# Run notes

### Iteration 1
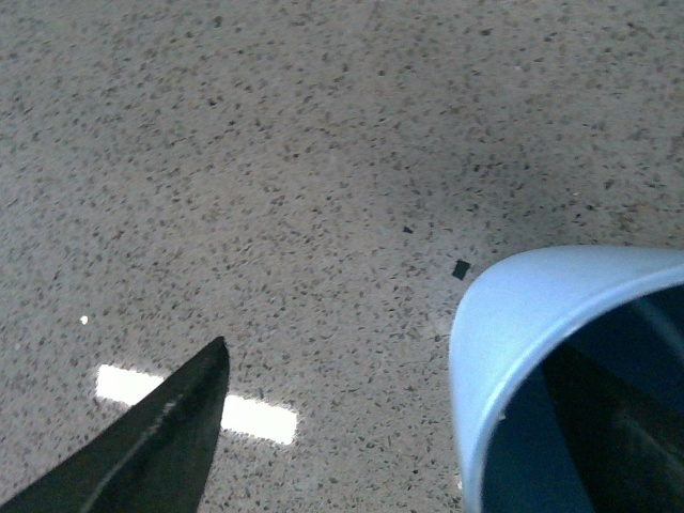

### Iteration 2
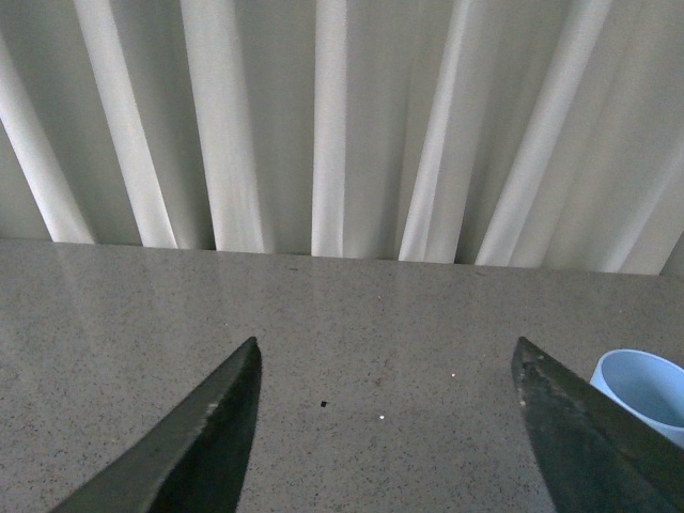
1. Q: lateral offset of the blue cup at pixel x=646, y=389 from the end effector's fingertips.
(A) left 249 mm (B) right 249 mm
B
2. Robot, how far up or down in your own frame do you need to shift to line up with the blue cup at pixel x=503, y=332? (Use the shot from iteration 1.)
up 17 mm
